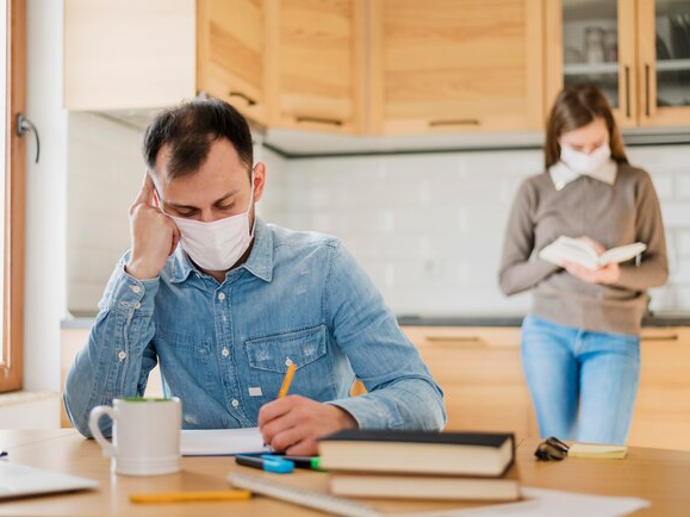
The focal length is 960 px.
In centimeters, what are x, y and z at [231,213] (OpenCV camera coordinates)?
(-19, -7, 159)

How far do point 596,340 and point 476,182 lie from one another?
1.21 meters

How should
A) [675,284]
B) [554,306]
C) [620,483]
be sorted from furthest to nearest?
[675,284], [554,306], [620,483]

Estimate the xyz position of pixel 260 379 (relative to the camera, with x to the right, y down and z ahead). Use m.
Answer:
(-0.14, 0.20, 1.59)

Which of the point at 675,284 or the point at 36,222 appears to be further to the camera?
the point at 675,284

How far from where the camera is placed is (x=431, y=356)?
322 centimetres

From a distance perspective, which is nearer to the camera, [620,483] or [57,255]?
[620,483]

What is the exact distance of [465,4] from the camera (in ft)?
11.8

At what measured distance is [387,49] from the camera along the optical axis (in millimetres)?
3658

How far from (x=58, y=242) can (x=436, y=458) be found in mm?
2288

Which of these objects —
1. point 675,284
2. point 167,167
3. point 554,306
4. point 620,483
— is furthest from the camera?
point 675,284

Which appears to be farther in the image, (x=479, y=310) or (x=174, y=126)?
(x=479, y=310)

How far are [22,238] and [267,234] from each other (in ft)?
5.20

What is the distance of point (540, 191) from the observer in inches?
118

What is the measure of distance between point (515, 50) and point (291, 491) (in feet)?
9.38

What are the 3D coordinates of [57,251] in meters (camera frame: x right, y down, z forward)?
(-0.89, -0.02, 2.99)

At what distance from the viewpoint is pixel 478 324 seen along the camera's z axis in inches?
125

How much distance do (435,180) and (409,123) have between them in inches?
13.6

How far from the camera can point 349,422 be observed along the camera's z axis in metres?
1.27

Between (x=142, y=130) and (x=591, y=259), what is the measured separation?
5.33 feet

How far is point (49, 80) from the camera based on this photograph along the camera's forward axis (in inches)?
120

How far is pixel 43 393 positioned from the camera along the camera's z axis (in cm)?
291

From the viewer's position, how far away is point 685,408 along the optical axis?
309 centimetres
